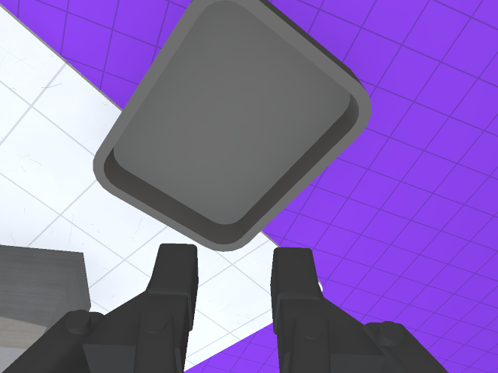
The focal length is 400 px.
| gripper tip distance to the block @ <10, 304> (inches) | 6 |
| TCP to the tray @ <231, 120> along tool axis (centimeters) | 10 |
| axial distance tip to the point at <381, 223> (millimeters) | 102 |
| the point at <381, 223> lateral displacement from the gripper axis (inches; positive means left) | -3 |
